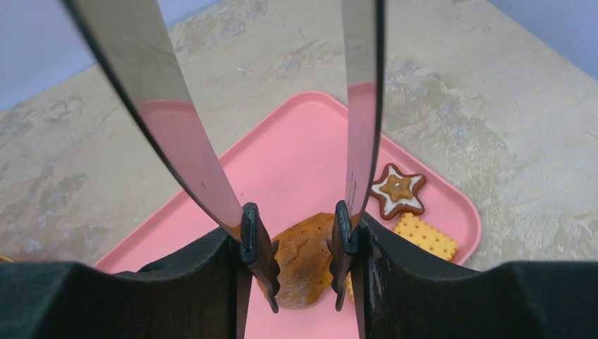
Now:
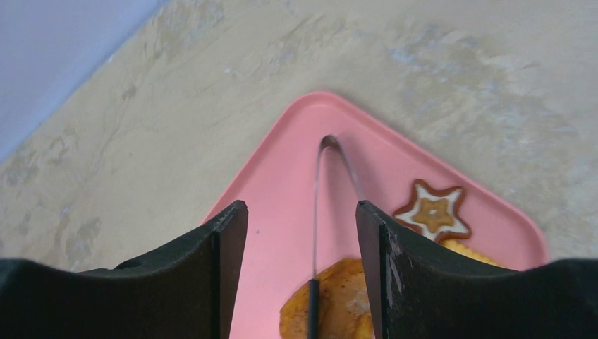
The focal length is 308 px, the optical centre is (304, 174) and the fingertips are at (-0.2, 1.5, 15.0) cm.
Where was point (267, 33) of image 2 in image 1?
[279, 47]
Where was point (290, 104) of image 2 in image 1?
[290, 97]
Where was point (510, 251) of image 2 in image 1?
[455, 228]
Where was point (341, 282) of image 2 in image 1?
[318, 225]
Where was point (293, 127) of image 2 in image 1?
[289, 117]
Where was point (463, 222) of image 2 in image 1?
[420, 201]
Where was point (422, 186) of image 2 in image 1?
[392, 167]
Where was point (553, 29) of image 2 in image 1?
[494, 76]
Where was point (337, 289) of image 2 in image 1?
[314, 230]
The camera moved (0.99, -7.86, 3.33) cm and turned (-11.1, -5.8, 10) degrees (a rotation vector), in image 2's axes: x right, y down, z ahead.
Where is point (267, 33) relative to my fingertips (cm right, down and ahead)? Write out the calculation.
Match in image 1: (279, 47)
Lens distortion: small
With the camera's turn undone = (279, 47) rotated by (11.1, 5.8, -10) degrees = (280, -24)
Disparity in y = -24 - 33 = -57 px
Pixels from centre = -24 - 174 = -198 px
Depth = (focal length × move down - pixels from centre × move ahead) / disparity = (308 × (-7.86) - (-198) × 3.33) / (-57) = (-2420.88 - (-659.34)) / (-57) = -1761.54 / (-57) = 30.9 cm
Right of the camera ≈ -3.8 cm
Down from the camera ≈ -14.3 cm
From the fingertips = (right, down, depth) - fingertips = (-3.8, -14.3, 30.9) - (-0.2, 1.5, 15.0) = (-3.6, -15.8, 15.9) cm
Would closing now pinch that exact spot? no
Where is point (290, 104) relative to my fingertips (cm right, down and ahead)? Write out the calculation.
Match in image 1: (290, 97)
Lens distortion: small
With the camera's turn undone = (290, 97) rotated by (11.1, 5.8, -10) degrees = (302, 31)
Disparity in y = 31 - 104 = -73 px
Pixels from centre = 31 - 174 = -143 px
Depth = (focal length × move down - pixels from centre × move ahead) / disparity = (308 × (-7.86) - (-143) × 3.33) / (-73) = (-2420.88 - (-476.19)) / (-73) = -1944.69 / (-73) = 26.6 cm
Right of the camera = (x - centre x) × depth / focal length = (290 - 304) × 26.6 / 308 = -1.2 cm
Down from the camera = (y - centre y) × depth / focal length = (104 - 174) × 26.6 / 308 = -6.0 cm
From the fingertips = (right, down, depth) - fingertips = (-1.2, -6.0, 26.6) - (-0.2, 1.5, 15.0) = (-1.0, -7.5, 11.6) cm
Would closing now pinch that exact spot? no
